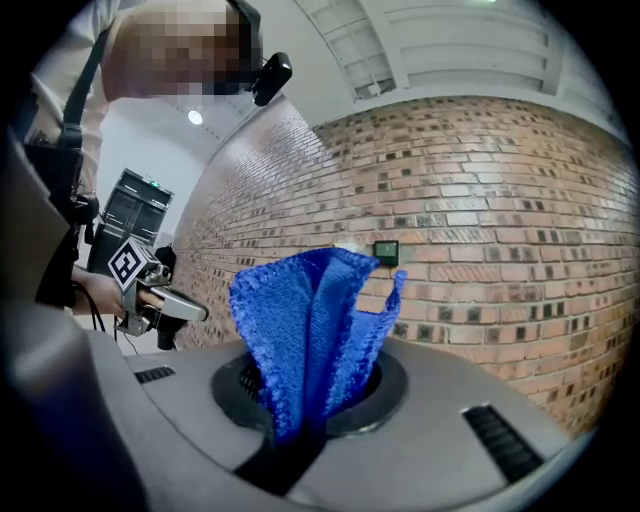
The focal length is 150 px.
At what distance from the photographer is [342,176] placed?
77.1 centimetres

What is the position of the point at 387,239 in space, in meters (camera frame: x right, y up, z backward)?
(0.255, 0.057, -0.557)

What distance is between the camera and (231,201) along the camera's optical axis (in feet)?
4.838

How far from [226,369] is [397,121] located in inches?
47.47

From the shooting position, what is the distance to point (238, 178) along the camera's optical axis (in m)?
1.614

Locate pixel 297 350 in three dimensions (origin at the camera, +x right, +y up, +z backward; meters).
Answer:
(-0.013, -0.051, -0.072)

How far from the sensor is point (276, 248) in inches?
33.37

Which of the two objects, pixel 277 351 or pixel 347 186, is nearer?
pixel 277 351

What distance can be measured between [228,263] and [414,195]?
1.297 m

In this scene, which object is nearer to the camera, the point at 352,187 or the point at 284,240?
the point at 352,187

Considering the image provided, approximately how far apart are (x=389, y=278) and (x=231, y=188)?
197.2 centimetres

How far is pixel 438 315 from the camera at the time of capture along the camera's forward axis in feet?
1.313

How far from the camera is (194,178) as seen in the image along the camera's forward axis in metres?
3.207

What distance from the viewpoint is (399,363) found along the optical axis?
0.197ft

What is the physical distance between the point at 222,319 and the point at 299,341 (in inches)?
46.92

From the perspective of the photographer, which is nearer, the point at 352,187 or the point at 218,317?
the point at 352,187

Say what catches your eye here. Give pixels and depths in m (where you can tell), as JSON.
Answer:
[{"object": "control panel", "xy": [386, 251], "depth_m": 0.532}, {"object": "brick wall", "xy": [499, 200]}]

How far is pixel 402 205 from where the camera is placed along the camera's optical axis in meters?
0.563
